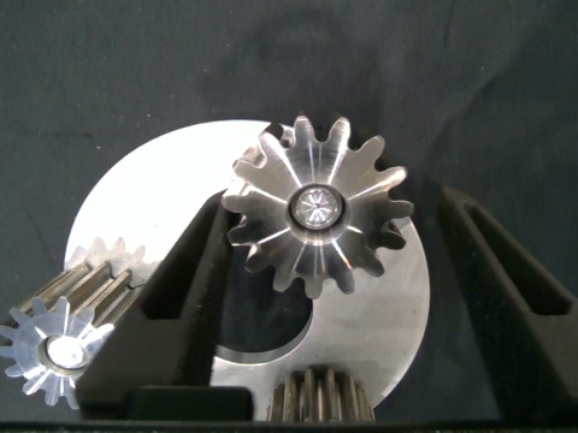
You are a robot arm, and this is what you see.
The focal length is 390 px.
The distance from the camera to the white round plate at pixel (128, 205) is 0.136 m.
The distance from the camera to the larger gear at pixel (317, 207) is 0.104 m.
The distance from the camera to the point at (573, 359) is 0.067 m.
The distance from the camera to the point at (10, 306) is 0.159 m.
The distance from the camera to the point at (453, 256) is 0.110 m.
